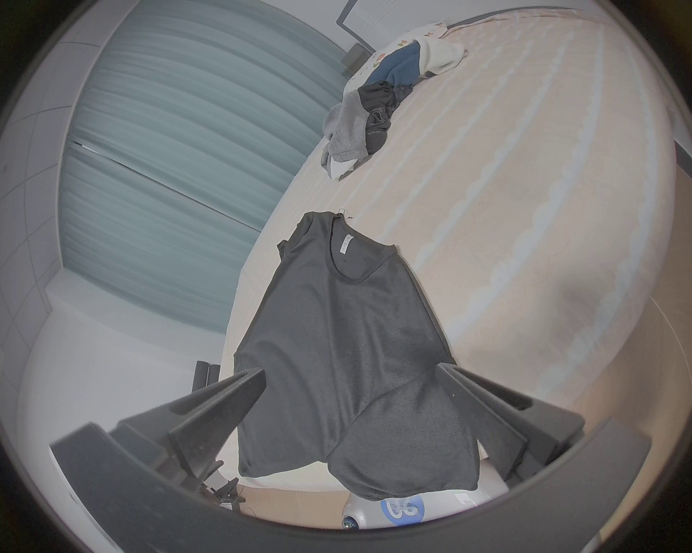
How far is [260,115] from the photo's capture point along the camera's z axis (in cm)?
105.2

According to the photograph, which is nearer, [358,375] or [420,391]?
[420,391]

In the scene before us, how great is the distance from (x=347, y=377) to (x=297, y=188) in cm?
88.6

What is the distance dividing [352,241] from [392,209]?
2.99 inches

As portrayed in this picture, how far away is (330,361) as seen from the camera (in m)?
0.224

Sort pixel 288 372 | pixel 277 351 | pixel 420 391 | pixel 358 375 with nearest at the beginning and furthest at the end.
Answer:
pixel 420 391, pixel 358 375, pixel 288 372, pixel 277 351

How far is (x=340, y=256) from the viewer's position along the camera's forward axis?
292 millimetres

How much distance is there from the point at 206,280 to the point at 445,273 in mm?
2197

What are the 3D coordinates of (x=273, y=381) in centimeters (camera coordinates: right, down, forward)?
(-13.8, 19.9, 31.7)

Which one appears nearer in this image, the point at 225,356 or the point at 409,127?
the point at 409,127

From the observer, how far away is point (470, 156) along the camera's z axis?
0.171 metres

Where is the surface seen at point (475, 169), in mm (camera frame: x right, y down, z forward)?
(142, -118, 162)

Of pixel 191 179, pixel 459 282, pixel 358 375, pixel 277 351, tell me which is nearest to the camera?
pixel 459 282

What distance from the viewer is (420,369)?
13.2 centimetres

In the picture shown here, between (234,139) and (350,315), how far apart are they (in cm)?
163.2

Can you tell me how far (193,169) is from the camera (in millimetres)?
1095

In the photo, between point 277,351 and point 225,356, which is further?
point 225,356

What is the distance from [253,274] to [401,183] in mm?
838

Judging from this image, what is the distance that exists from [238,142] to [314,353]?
5.314 feet

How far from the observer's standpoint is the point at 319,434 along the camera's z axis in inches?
7.30

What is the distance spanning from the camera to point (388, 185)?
0.278m

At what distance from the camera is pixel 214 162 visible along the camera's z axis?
1137 millimetres

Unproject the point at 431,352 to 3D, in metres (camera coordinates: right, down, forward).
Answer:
(0.067, 0.058, 0.132)
